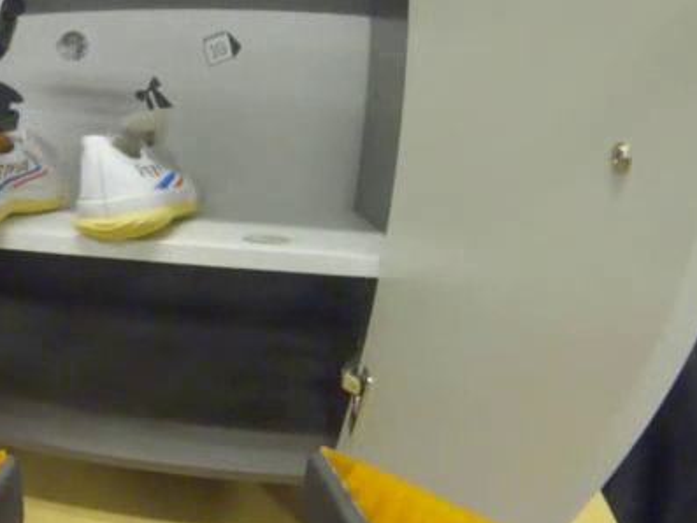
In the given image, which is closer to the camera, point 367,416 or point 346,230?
point 367,416

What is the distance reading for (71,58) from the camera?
0.538 metres

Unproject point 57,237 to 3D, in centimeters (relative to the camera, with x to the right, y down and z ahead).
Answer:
(-20.4, -1.9, 35.9)

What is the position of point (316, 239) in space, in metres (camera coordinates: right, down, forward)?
(-0.024, -0.019, 0.430)

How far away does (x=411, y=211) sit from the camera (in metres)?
0.341

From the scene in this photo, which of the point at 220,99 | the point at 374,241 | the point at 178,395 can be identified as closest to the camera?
the point at 374,241

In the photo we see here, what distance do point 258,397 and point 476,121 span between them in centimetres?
37.9

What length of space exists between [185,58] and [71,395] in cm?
41.9

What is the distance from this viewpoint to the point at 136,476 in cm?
53.3

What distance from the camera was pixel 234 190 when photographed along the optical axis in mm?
626

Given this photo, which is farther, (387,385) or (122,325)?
(122,325)

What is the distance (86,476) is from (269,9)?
1.985 ft

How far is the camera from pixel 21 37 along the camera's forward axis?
0.516 meters

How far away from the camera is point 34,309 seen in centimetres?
60.4

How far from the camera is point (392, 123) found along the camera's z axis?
1.546 ft

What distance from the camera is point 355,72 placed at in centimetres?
58.6

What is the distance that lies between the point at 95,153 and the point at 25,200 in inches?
3.99

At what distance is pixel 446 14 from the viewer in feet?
0.912

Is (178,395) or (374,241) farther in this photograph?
(178,395)

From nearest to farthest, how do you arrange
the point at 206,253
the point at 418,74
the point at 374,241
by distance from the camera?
the point at 418,74, the point at 206,253, the point at 374,241

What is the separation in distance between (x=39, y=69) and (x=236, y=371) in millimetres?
447

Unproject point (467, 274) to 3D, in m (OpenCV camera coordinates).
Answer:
(0.057, 0.007, 0.263)

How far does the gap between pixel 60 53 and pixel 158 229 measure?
34.8 centimetres
